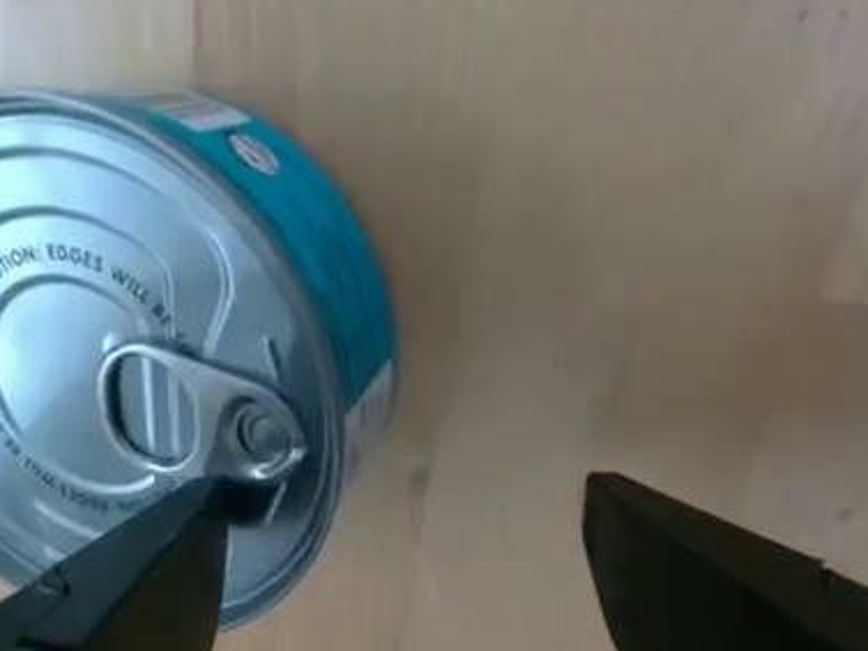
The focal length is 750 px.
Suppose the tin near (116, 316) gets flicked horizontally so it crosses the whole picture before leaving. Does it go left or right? right
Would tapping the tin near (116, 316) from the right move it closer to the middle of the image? no
